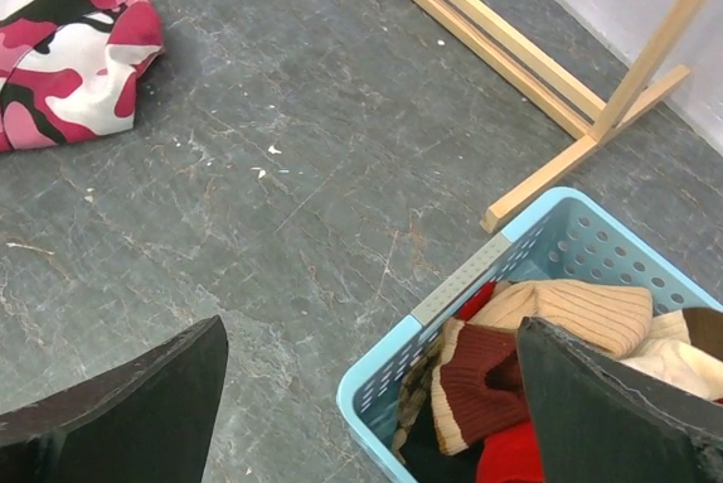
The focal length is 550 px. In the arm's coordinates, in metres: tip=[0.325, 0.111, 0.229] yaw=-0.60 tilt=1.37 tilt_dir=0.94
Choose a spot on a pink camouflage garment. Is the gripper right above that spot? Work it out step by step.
Pink camouflage garment: at (4, 49)
Spot straight below the gripper: (329, 453)
Error right in the image ≈ -0.257 m
Error up in the image ≈ 0.281 m
Image right, in the arm's axes = (cos(yaw), sin(yaw)) = (cos(-0.60), sin(-0.60)) = (0.825, -0.565)
Image up, in the arm's axes = (-sin(yaw), cos(yaw)) = (0.565, 0.825)
Move = error right × image right + error up × image up = -0.257 × (0.825, -0.565) + 0.281 × (0.565, 0.825) = (-0.053, 0.377) m
Goal = tip + move = (0.325, 0.111) + (-0.053, 0.377) = (0.272, 0.488) m
Distance to move = √((-0.053)² + 0.377²) = 0.381 m
Lined up (within 0.02 m)? 0.381 ≥ 0.02, so no
